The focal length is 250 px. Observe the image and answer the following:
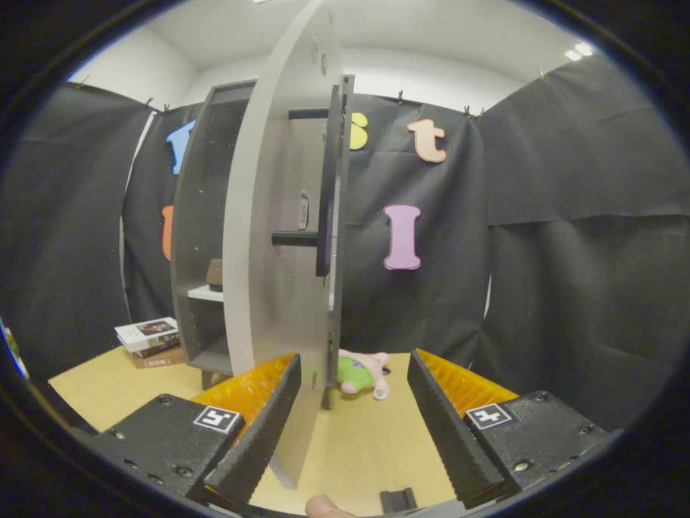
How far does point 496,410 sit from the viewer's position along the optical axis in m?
0.068

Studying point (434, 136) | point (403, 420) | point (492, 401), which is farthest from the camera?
point (434, 136)

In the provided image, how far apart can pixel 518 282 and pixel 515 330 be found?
0.230 meters

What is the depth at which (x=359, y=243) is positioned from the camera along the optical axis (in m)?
1.042

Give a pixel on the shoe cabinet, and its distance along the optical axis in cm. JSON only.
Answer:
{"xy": [210, 234], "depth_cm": 63.5}

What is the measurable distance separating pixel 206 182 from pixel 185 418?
684 mm

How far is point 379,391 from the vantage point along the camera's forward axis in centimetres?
59.2

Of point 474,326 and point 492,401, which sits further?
point 474,326

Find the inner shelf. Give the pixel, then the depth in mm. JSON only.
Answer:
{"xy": [204, 292], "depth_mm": 521}

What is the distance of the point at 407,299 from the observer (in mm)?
1072

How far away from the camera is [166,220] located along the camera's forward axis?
89.5 centimetres

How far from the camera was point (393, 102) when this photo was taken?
3.404 ft

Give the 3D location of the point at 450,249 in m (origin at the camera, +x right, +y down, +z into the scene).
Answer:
(0.484, -0.054, 1.058)

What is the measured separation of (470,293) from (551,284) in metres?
0.443

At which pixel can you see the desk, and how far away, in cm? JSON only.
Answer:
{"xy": [376, 438], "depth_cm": 40.3}

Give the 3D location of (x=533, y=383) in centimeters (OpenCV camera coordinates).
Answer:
(72.6, 53.6, 61.2)

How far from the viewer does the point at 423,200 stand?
104.3 cm

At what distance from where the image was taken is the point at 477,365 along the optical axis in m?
0.997

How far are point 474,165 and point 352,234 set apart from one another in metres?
0.747
